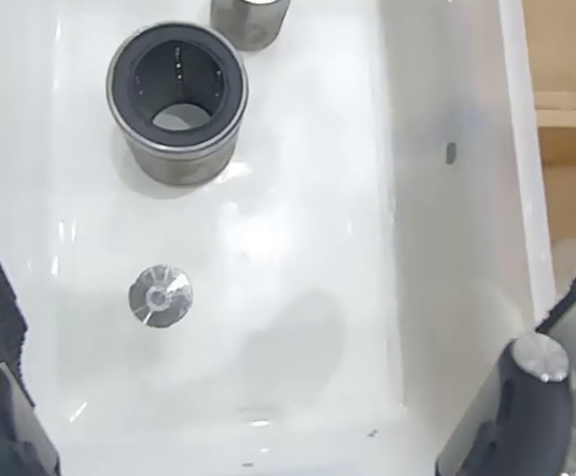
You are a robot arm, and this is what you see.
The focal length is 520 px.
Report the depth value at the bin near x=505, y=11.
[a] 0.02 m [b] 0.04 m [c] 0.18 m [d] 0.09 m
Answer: [c] 0.18 m
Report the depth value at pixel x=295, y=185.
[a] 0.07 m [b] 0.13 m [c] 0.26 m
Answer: [c] 0.26 m
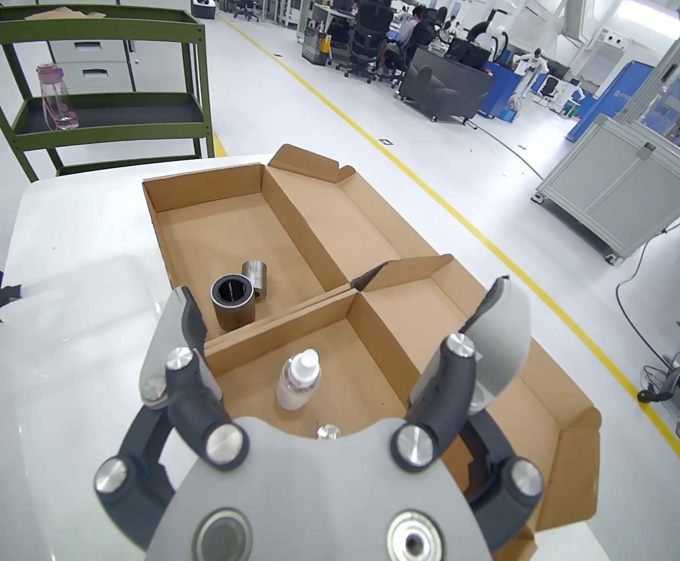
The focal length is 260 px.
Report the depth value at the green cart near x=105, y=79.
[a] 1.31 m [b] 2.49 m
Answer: [a] 1.31 m
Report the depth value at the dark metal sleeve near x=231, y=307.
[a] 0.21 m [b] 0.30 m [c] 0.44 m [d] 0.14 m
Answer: [b] 0.30 m
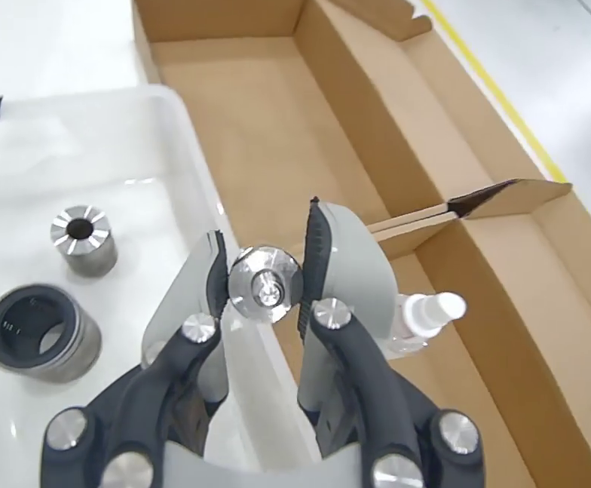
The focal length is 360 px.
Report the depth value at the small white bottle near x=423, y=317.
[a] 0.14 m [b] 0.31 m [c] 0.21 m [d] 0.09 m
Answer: [c] 0.21 m
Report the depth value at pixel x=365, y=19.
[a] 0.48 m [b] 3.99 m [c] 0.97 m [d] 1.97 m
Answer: [a] 0.48 m
